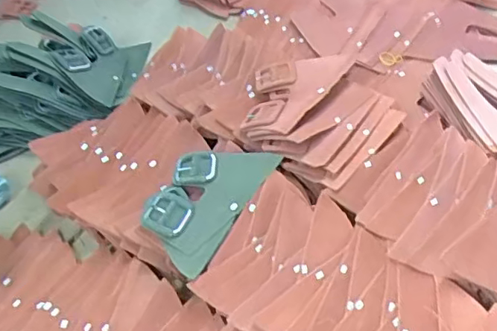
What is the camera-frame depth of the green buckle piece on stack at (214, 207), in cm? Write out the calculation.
Edge pixels: (276, 153), (186, 279)
Actual size across the view ≈ 17.0 cm
Apparent size = √((276 - 186)² + (279 - 153)²) = 155 px
Focal length ≈ 560 px
Distance from the camera = focal length × actual size / apparent size = 560 × 17.0 / 155 = 61.4 cm
